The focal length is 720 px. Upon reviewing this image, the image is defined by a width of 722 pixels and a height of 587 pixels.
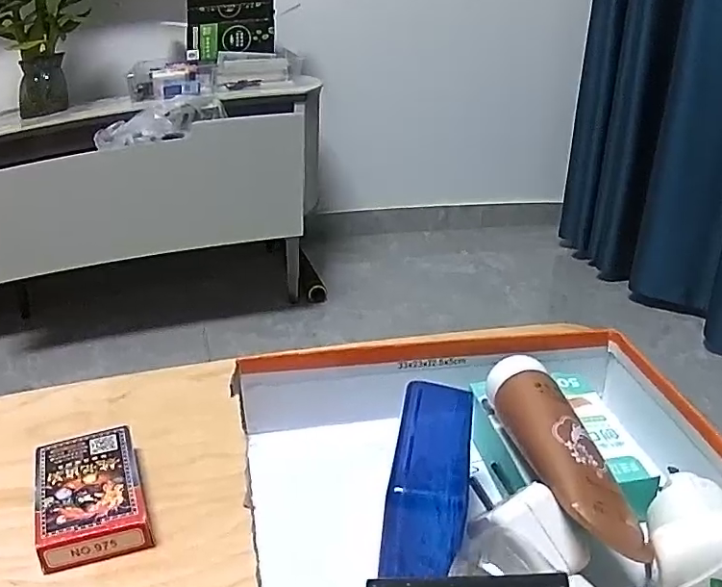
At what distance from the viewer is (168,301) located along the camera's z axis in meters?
1.548

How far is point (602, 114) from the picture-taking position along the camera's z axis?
1651 millimetres

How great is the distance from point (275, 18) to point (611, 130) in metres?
0.837

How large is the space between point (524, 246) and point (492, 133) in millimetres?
317

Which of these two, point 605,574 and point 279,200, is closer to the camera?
point 605,574

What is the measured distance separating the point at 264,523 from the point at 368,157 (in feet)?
5.120

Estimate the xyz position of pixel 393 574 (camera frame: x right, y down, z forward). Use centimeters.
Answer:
(1.2, 11.5, 28.3)

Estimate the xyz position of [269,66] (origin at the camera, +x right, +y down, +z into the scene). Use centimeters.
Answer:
(-21.0, -49.4, 150.7)

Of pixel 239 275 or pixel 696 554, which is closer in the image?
pixel 696 554

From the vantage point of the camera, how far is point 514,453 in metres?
0.331

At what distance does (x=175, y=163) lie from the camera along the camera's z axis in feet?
4.089

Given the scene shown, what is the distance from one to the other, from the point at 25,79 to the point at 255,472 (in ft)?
4.205

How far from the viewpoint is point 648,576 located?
260mm

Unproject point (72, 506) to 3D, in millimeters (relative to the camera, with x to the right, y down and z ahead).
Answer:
(-150, 98, 333)

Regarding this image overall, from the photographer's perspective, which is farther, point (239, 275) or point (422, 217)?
point (422, 217)

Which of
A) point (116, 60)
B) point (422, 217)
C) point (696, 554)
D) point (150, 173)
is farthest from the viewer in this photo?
point (422, 217)

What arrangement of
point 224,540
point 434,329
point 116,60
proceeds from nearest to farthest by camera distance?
1. point 224,540
2. point 434,329
3. point 116,60

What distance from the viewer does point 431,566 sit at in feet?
0.899

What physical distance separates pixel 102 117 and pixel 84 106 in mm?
174

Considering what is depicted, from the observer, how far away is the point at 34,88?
1341 millimetres

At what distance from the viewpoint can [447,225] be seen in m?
1.941

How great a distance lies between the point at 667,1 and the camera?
1.409m

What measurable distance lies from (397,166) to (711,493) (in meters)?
1.636
